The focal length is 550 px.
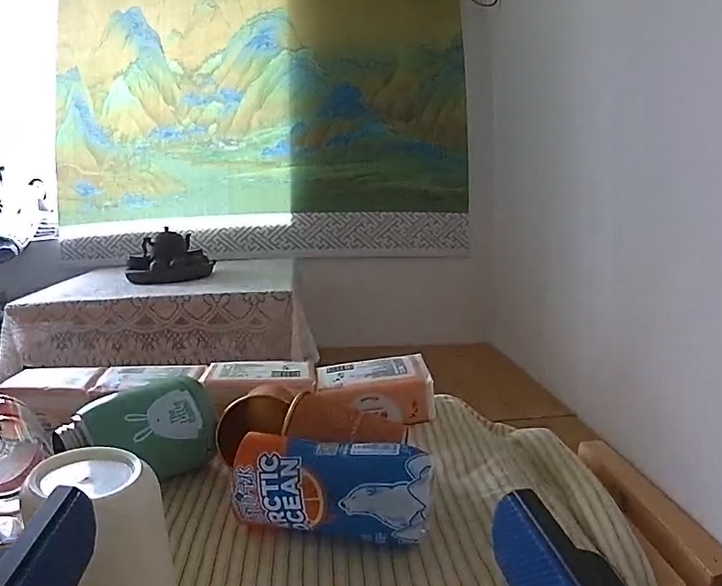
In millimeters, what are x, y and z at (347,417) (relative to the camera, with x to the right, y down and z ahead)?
(-9, 92, 398)

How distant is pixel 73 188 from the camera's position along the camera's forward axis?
68.33 inches

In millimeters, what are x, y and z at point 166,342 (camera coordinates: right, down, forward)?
(-434, 107, 1172)

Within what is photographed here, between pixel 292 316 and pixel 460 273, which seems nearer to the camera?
pixel 292 316

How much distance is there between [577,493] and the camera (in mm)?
407

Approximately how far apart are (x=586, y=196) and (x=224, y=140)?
116.7 centimetres

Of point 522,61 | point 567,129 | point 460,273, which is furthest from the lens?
point 460,273

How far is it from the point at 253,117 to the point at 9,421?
1.62 metres

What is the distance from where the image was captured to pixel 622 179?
1.11 metres

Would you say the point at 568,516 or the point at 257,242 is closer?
the point at 568,516

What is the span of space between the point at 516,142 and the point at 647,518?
147.4 centimetres

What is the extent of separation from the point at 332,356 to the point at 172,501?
4.816 ft

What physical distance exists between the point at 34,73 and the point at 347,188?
70.71 inches

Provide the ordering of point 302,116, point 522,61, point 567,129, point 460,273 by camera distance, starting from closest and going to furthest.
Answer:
point 567,129
point 522,61
point 302,116
point 460,273

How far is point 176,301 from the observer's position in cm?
115.9

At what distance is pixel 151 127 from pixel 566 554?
191.9 cm

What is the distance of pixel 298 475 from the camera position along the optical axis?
0.32 m

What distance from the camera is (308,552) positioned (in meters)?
0.32

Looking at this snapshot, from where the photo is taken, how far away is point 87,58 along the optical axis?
1652 millimetres

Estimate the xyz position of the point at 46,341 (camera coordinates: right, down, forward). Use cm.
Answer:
(-74.2, 10.4, 114.3)

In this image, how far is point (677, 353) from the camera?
93.3 centimetres

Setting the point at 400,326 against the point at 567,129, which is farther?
the point at 400,326

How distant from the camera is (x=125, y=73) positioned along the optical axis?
5.523ft
